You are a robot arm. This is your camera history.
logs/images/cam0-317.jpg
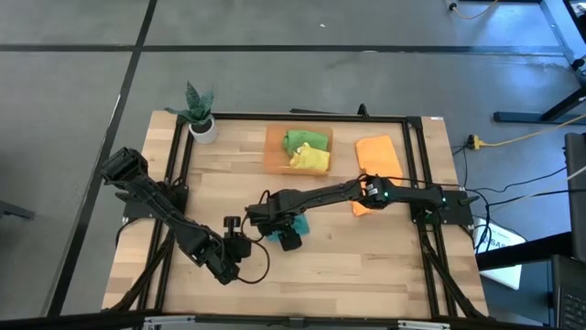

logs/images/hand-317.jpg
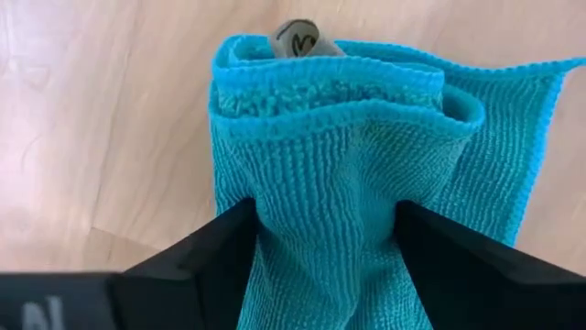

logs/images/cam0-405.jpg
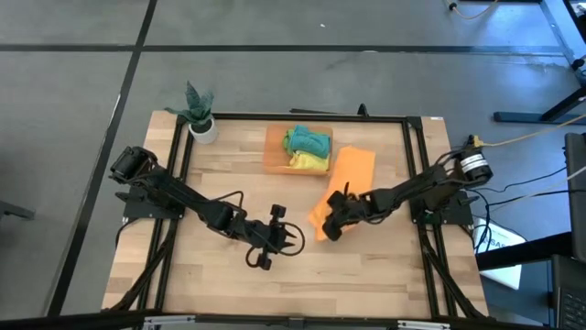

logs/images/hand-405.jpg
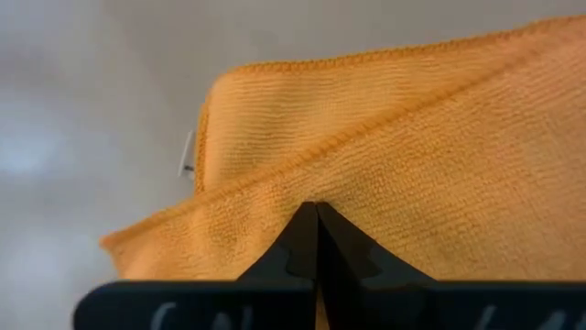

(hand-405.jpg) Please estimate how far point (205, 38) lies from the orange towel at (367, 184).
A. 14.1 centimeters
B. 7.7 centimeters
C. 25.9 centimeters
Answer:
B. 7.7 centimeters
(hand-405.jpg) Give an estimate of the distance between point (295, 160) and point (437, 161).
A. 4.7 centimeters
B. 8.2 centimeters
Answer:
A. 4.7 centimeters
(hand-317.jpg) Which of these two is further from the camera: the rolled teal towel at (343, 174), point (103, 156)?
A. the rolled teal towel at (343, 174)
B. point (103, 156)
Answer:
B. point (103, 156)
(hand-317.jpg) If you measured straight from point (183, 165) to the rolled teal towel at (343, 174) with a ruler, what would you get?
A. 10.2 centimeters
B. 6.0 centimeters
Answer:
B. 6.0 centimeters
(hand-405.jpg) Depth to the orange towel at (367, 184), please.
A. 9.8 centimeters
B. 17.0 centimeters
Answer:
A. 9.8 centimeters
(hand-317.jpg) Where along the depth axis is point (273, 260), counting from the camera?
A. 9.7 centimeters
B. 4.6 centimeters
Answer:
A. 9.7 centimeters
